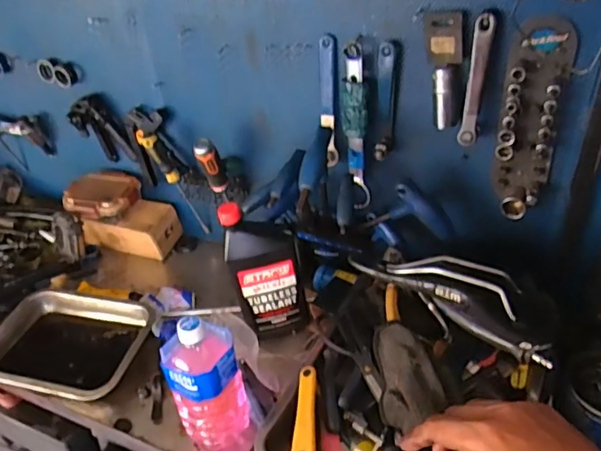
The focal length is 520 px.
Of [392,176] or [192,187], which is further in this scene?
[192,187]

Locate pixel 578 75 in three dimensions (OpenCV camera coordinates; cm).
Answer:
(32.4, -17.5, 60.6)

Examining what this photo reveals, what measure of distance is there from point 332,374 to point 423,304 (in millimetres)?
159

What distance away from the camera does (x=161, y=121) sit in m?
0.916

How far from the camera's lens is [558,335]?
0.713m

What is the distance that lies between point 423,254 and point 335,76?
29.5 cm

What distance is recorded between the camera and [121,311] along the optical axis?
89.0 centimetres

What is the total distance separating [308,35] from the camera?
0.735m

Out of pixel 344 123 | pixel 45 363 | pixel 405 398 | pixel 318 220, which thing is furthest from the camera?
pixel 45 363

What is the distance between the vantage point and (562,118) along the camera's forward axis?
0.652 m

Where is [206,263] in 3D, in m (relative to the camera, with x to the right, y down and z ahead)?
(-0.195, 0.079, 1.081)

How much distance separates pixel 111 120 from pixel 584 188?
0.791 meters

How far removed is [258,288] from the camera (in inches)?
31.34

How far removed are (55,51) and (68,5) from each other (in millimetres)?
111

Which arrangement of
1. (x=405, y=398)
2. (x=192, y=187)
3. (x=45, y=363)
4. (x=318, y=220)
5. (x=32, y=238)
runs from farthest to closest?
(x=45, y=363), (x=32, y=238), (x=192, y=187), (x=318, y=220), (x=405, y=398)

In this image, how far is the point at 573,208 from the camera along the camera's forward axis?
69.2 centimetres

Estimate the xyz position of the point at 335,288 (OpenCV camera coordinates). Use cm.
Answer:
(5.8, 10.5, 86.7)

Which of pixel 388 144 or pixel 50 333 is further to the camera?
pixel 50 333

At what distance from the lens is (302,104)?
0.801 m

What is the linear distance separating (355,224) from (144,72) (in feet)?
1.448

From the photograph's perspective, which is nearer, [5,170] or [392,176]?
[392,176]

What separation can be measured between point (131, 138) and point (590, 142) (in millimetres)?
746

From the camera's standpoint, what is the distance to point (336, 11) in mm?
702
